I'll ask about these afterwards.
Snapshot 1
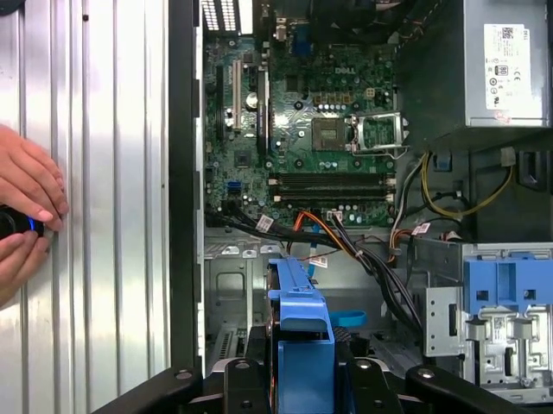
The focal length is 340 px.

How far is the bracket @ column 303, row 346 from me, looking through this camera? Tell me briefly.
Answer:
12.9 centimetres from the camera.
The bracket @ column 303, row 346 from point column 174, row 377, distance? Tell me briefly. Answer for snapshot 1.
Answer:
Roughly 4.8 centimetres in a straight line.
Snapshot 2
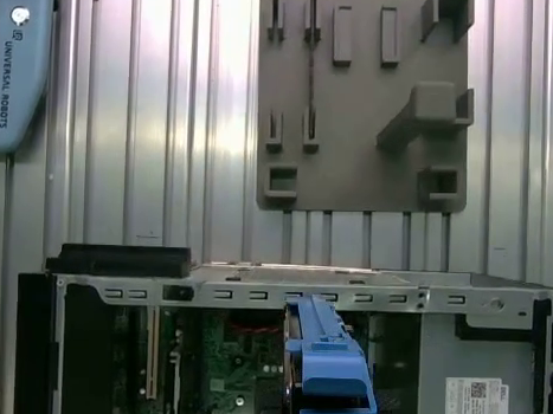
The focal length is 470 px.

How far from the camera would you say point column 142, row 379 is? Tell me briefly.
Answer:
44.0 centimetres.
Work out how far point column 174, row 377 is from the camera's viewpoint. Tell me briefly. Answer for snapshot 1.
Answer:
Point column 174, row 377 sits about 10.6 centimetres away.
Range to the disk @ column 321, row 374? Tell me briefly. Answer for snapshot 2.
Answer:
It's roughly 12.7 centimetres from the lens.
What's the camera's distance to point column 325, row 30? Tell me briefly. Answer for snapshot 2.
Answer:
That's 47.1 centimetres.
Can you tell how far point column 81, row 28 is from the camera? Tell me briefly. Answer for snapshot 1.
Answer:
Close to 44.6 centimetres.
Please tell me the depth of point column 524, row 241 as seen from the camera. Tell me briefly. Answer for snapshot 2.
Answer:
46.5 centimetres or so.
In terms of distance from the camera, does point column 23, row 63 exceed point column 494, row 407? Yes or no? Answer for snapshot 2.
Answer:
yes
